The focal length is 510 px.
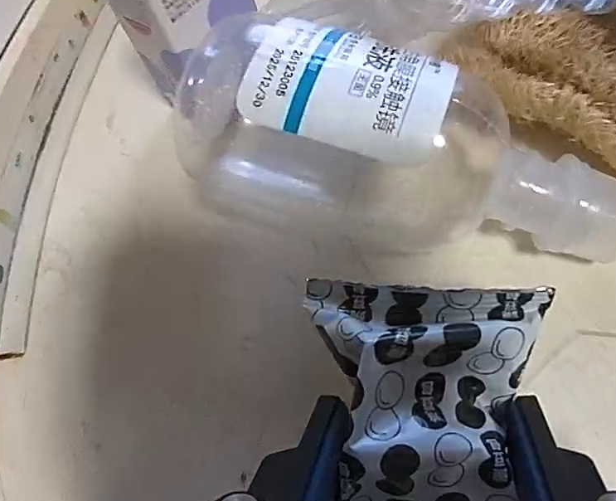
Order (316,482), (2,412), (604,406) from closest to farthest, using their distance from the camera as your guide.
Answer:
(316,482) → (604,406) → (2,412)

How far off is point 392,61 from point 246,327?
0.105 meters

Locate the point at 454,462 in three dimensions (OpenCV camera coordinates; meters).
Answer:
(0.031, 0.047, 0.103)

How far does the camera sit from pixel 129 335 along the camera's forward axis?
0.655 feet

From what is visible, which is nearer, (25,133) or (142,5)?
(142,5)

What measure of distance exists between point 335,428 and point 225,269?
10.6 centimetres

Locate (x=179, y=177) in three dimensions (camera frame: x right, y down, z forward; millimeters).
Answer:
(-59, -32, 226)

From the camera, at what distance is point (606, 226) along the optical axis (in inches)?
5.94

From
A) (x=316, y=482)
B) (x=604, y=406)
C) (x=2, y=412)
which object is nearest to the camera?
(x=316, y=482)

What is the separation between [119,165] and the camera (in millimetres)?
240

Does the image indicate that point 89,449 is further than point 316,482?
Yes

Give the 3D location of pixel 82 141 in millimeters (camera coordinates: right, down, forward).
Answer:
(-126, -59, 257)

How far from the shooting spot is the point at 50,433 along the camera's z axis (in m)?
0.190

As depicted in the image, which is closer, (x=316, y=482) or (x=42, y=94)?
(x=316, y=482)

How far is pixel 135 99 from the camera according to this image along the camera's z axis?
0.259 metres

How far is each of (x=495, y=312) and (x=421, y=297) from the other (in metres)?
0.018

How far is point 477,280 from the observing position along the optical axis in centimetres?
17.1

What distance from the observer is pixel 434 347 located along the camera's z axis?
4.43 inches

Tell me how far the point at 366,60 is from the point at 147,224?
0.124 metres

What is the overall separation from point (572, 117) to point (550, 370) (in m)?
0.088

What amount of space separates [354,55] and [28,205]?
19.5cm

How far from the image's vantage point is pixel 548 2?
0.153 m

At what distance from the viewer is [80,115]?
0.876 feet
